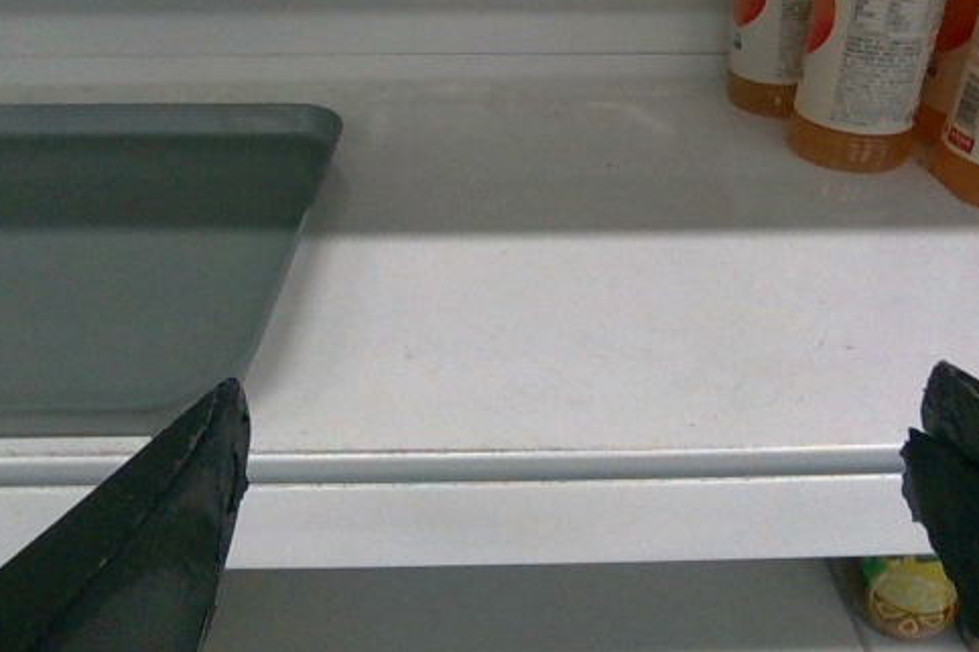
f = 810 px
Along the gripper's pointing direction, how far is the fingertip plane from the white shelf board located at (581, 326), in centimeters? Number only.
18.2
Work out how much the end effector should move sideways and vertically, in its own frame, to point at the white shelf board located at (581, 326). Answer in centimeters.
right by 1.9 / down by 13.2
